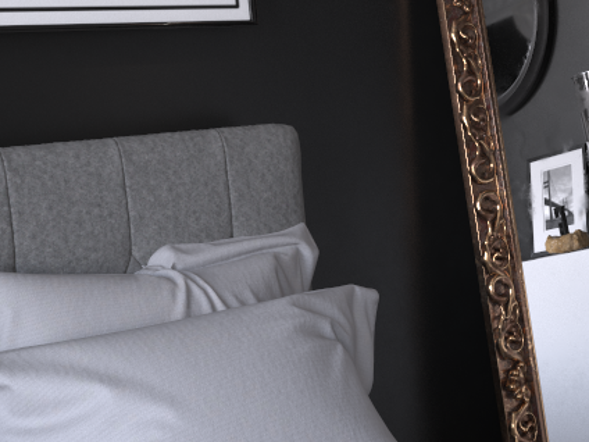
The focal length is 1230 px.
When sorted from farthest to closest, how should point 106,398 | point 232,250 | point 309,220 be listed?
point 309,220
point 232,250
point 106,398

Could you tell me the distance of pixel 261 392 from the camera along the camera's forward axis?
6.41 ft

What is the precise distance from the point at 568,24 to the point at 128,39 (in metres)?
1.27

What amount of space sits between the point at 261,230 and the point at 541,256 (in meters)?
0.87

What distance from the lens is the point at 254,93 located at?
2.80m

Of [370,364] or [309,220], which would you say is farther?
[309,220]

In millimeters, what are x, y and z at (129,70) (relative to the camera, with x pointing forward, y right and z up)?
(2627, -342, 317)

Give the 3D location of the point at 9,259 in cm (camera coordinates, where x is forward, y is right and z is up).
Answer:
(231, -51, -7)

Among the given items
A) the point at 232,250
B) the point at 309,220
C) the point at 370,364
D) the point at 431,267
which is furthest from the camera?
the point at 431,267

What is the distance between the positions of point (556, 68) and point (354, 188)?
2.27 ft

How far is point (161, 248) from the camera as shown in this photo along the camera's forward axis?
2470mm

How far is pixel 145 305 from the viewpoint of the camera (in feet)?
7.36

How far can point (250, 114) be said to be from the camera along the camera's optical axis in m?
2.80

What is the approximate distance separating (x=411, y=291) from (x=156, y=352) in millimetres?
1208

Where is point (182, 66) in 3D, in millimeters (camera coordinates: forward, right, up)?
(2698, -240, 336)

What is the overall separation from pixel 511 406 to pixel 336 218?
2.10 ft

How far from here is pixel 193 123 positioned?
8.91 ft

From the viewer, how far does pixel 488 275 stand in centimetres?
302

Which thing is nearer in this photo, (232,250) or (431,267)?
(232,250)

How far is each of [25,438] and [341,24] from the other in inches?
54.8

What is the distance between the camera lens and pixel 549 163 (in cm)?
318

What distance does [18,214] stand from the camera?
2.32 meters

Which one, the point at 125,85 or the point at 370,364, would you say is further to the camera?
the point at 125,85
